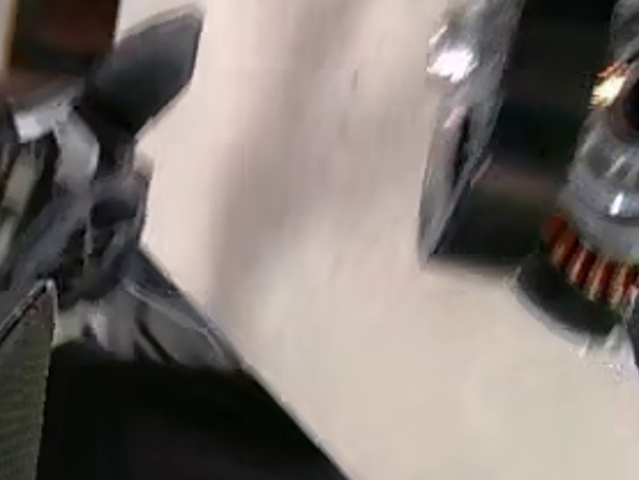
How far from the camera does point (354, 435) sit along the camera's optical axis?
1.094 feet

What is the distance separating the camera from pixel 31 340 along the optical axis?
0.301 feet

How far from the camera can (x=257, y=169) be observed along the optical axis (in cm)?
44.0

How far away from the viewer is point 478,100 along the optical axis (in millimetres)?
151

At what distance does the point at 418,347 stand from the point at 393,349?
15mm

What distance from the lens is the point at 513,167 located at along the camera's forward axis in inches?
5.74

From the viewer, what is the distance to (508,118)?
0.14 m

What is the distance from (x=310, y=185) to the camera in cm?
38.8

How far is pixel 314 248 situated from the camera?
1.237ft

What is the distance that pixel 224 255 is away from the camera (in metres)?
0.47

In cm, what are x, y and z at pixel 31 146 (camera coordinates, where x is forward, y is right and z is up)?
(30.6, -10.0, 3.2)

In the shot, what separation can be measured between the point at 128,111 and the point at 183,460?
0.59 m

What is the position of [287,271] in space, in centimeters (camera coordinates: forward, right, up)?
(39.8, -1.4, -1.3)

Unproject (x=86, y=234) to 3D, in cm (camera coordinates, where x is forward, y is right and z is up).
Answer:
(30.0, -7.8, 0.2)
